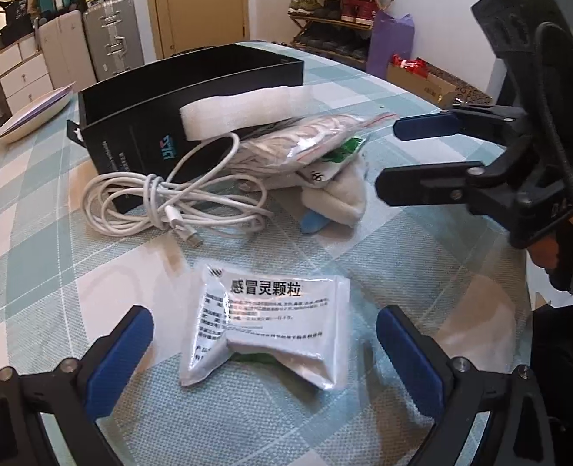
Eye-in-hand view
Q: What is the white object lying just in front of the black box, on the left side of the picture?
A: It is a bundled white cable.
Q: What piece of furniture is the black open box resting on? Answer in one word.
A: Table
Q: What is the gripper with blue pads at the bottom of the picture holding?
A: Nothing, it is open
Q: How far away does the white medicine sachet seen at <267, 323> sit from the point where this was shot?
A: Roughly 11.0 cm.
